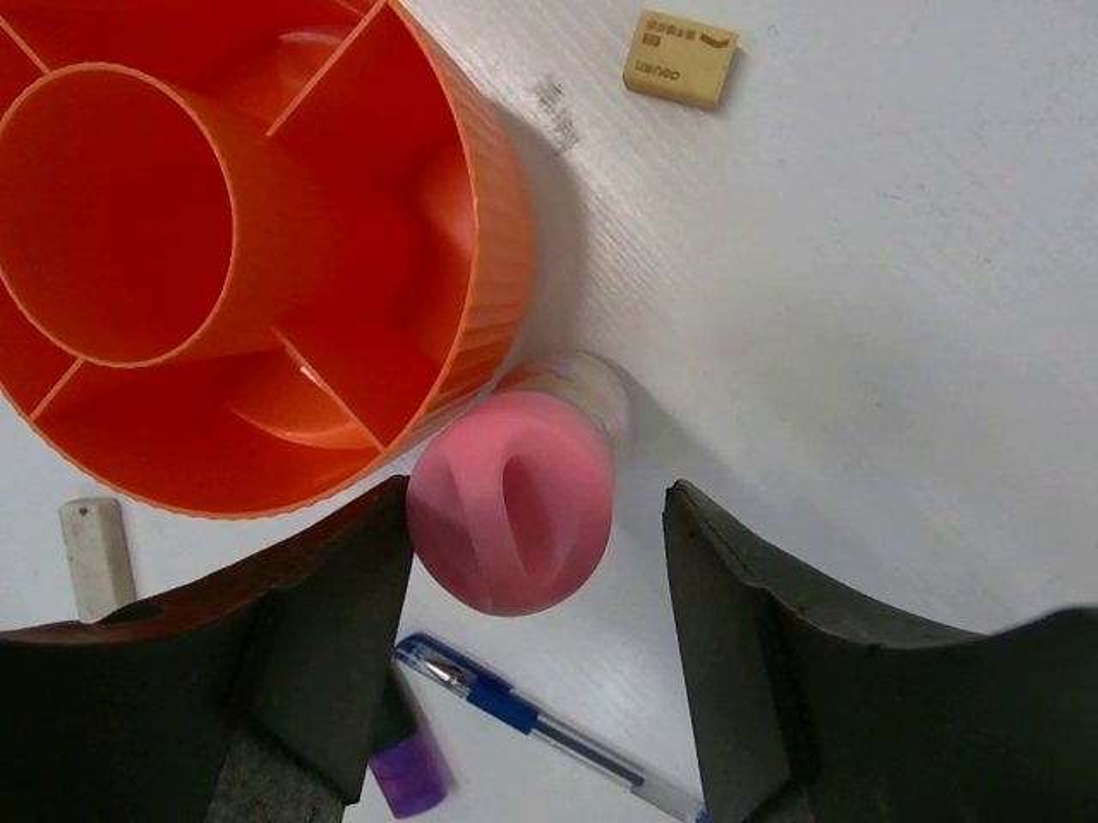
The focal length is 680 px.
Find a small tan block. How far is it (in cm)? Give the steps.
Position in the image: (680, 59)
Edges: (632, 48), (728, 72)
Size in the image = sqrt((728 - 632)^2 + (72 - 48)^2) = 99 px
True size: about 3.2 cm
Depth = focal length * true size / size in the image = 680 * 3.2 / 99 = 22.0 cm
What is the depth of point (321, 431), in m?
0.24
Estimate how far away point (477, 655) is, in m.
0.28
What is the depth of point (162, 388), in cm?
21.7
